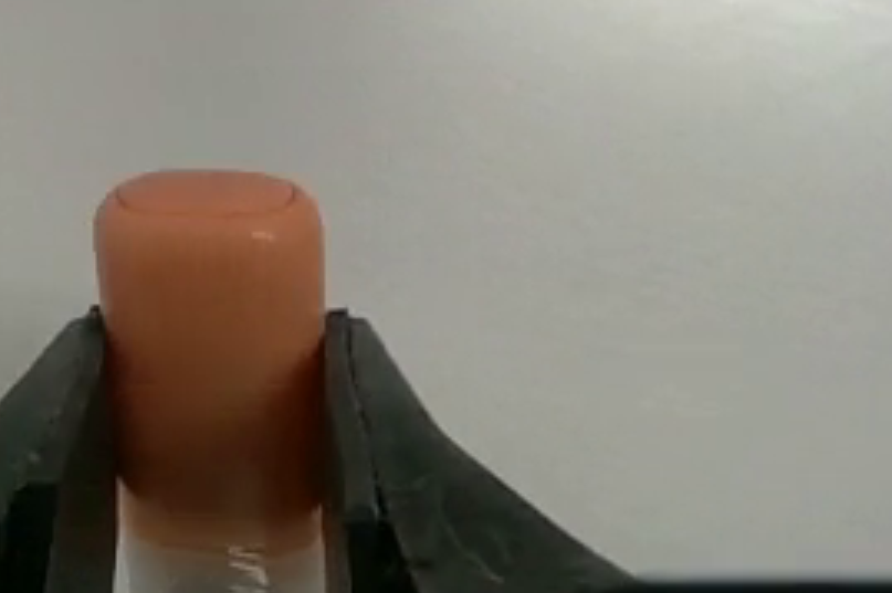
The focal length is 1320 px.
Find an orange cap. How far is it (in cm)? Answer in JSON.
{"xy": [210, 256], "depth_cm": 13.5}
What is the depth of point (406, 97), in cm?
25.7
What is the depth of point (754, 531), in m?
0.254
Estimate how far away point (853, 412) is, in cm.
25.3
